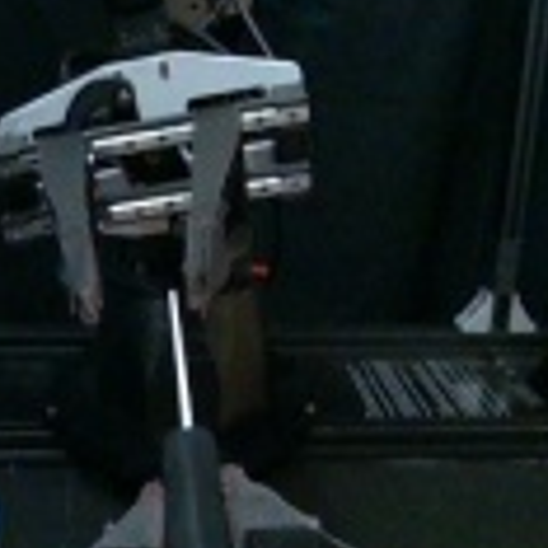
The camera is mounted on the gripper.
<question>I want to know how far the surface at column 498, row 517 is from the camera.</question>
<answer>49.4 cm</answer>
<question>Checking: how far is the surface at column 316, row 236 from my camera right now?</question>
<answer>73.6 cm</answer>
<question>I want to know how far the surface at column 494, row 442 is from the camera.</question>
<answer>56.7 cm</answer>
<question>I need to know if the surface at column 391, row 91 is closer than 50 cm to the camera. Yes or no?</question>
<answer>No</answer>
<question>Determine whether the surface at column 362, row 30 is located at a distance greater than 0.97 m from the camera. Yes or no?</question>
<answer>No</answer>
